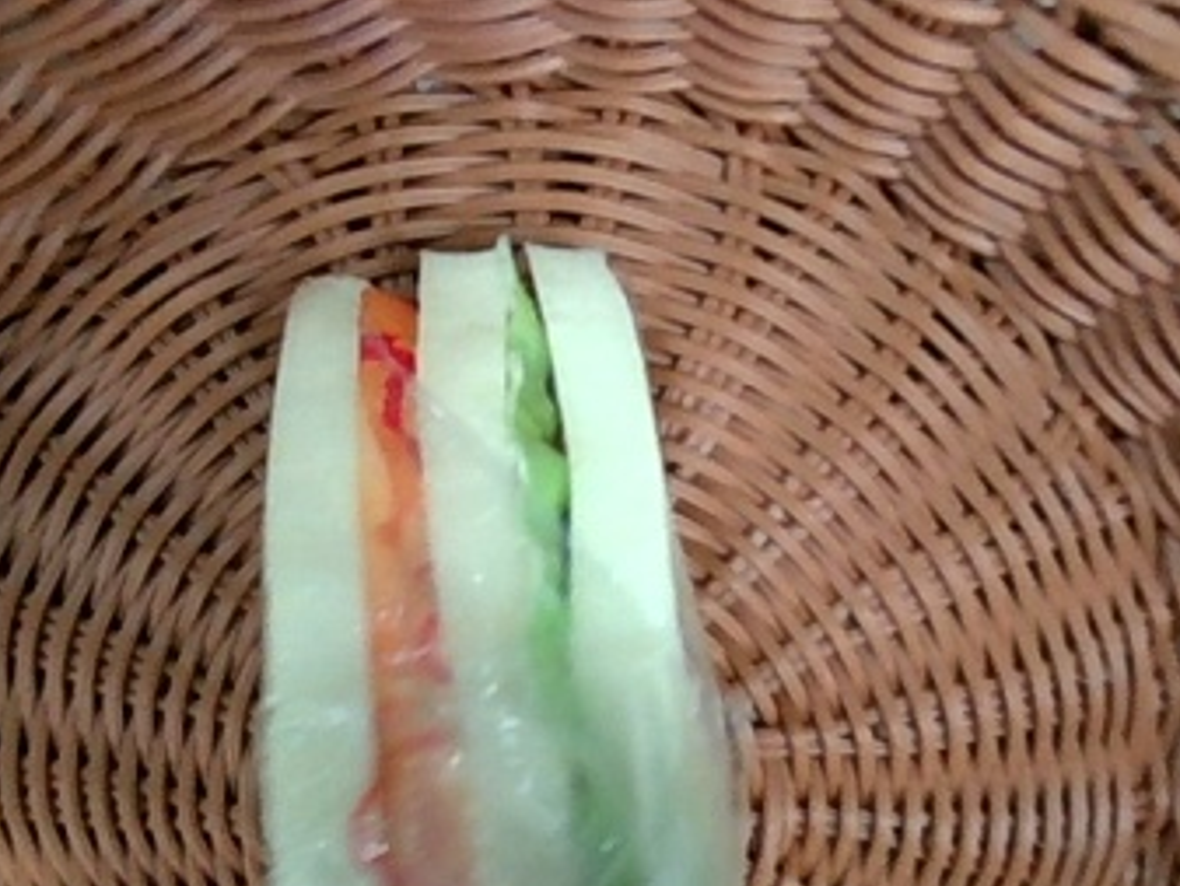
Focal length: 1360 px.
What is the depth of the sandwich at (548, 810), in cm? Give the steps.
Real size ≈ 5.3 cm
Opposite edges: (265, 815), (734, 807)
Size in pixels = √((734 − 265)² + (815 − 807)²) = 469 px
Depth = focal length × real size / size in pixels = 1360 × 5.3 / 469 = 15.4 cm
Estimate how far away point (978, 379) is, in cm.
21.1
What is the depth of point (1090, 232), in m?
0.190
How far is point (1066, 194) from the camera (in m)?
0.188
